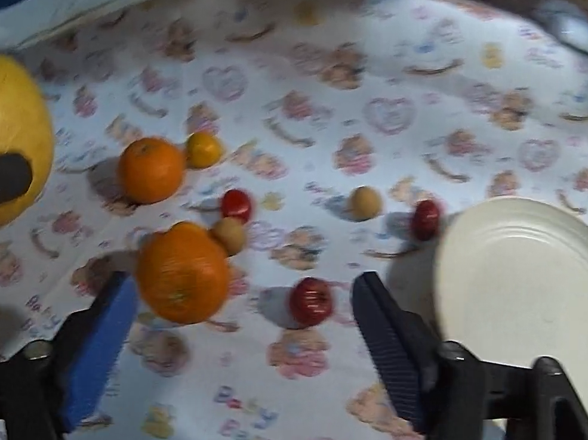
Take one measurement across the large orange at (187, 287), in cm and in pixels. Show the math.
True span ≈ 5.0 cm
Opposite edges: (168, 229), (199, 322)
Span in the image = √((199 - 168)² + (322 - 229)²) = 98 px
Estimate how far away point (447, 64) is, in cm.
21.4
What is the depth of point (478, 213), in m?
0.214
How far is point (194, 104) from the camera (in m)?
0.314
